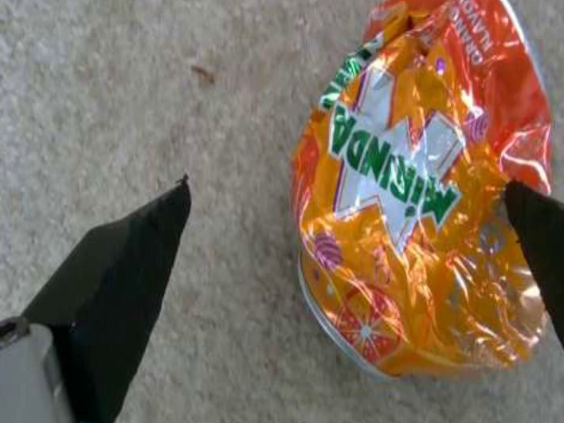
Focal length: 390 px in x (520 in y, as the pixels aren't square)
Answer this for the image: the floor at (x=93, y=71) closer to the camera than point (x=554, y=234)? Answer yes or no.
No
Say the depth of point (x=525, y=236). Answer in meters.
Approximately 0.106 m
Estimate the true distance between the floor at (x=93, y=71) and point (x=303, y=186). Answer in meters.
Approximately 0.113 m
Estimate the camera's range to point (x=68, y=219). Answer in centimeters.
Approximately 17.7 cm
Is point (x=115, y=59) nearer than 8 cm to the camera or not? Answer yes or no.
No
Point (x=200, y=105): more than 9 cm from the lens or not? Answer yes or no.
Yes
